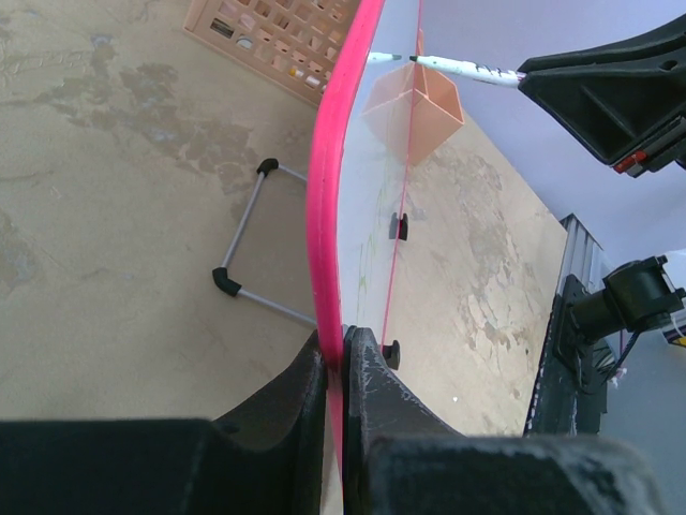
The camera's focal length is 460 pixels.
Could you estimate how far the white marker at (x=494, y=75) is from the fingertips of the gripper? Use millimeters. 226
